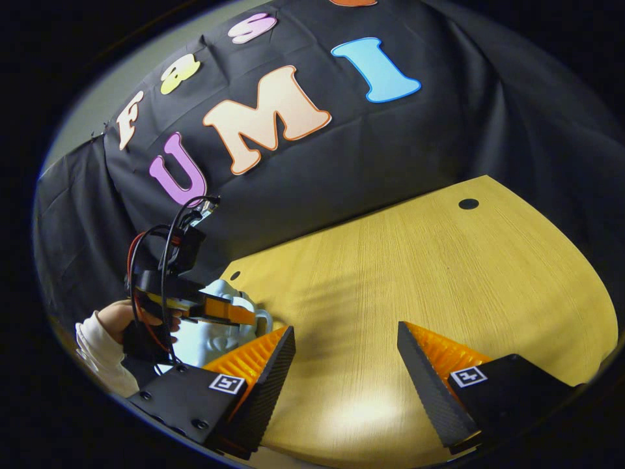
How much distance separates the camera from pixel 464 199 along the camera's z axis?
1.532 ft

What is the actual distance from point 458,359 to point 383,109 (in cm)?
63.6

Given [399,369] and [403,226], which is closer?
[399,369]

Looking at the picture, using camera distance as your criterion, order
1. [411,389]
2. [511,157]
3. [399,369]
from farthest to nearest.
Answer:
[511,157] > [399,369] > [411,389]

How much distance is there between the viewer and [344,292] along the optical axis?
17.22 inches

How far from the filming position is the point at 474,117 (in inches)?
15.77

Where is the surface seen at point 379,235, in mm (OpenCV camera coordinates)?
(180, 2, 548)

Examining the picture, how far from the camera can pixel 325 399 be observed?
9.23 inches

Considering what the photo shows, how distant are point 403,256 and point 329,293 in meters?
0.19

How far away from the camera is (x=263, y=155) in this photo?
24.15 inches

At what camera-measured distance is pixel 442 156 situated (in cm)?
50.6

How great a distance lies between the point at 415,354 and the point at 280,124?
0.67 metres

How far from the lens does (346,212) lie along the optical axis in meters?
0.69

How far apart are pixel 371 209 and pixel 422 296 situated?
40.8 cm

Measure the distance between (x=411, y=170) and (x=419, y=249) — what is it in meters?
0.30

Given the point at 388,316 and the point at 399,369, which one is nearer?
the point at 399,369

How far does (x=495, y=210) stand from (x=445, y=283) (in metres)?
0.28

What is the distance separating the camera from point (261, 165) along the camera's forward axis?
633 mm

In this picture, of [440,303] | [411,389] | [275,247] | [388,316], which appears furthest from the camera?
[275,247]

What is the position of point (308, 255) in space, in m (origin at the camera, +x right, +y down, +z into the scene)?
(-0.012, 0.074, 0.648)

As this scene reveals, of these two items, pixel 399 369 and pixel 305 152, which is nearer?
pixel 399 369

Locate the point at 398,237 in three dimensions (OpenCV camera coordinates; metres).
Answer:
(0.216, 0.008, 0.496)

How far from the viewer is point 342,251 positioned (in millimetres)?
575
